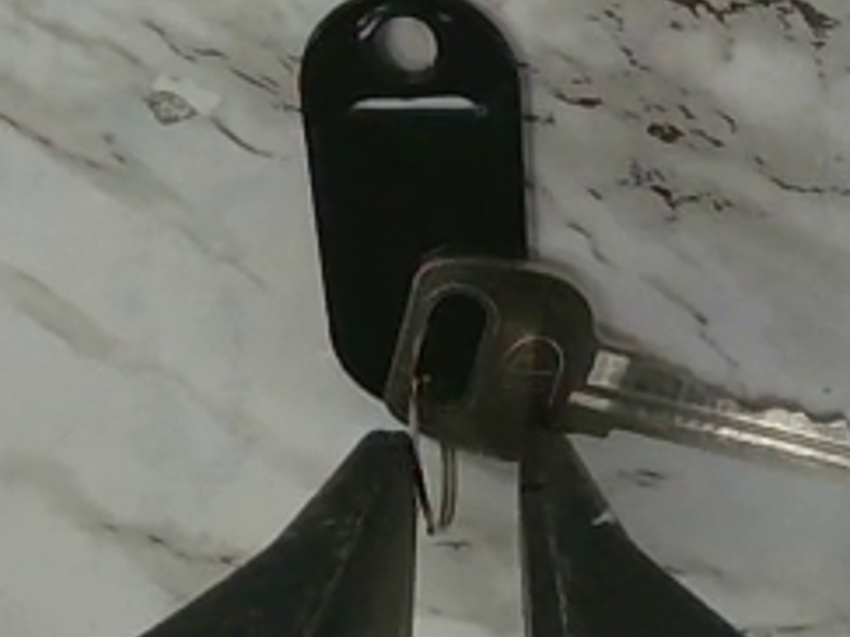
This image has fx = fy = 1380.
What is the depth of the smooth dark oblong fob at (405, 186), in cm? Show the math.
Physical size ≈ 2.3 cm
Endpoints: (312, 198), (524, 172)
Size in the image = √((524 - 312)² + (198 - 172)²) = 214 px
Depth = focal length · physical size / size in the image = 1380 · 2.3 / 214 = 14.8 cm
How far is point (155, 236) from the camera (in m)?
0.151
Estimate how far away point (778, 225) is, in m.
0.140
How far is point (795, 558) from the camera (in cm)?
16.0
